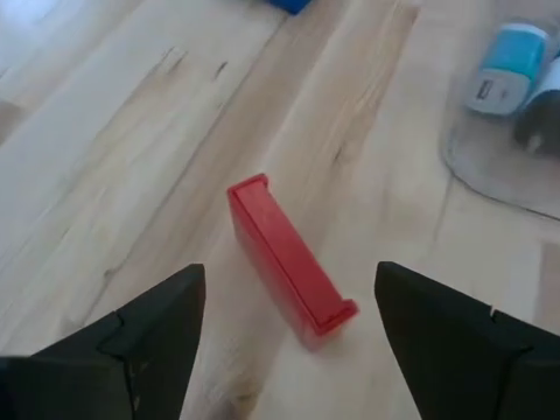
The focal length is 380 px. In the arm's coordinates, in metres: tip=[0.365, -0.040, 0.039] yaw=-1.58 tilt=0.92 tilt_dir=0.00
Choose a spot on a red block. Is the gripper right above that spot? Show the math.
Red block: pixel (317, 310)
Spot straight below the gripper: (293, 302)
Offset right in the image ~ 0.008 m
Offset up in the image ~ -0.004 m
Image right, in the arm's axes = (cos(yaw), sin(yaw)) = (cos(-1.58), sin(-1.58)) = (-0.009, -1.000)
Image up, in the arm's axes = (-sin(yaw), cos(yaw)) = (1.000, -0.009)
Move = offset right * image right + offset up * image up = 0.008 * (-0.009, -1.000) + (-0.004) * (1.000, -0.009) = (-0.004, -0.008) m
New position = tip + move = (0.365, -0.040) + (-0.004, -0.008) = (0.361, -0.048) m
Distance to move = sqrt((-0.004)**2 + (-0.008)**2) = 0.009 m
Lined up (within 0.02 m)? 0.009 < 0.02, so yes
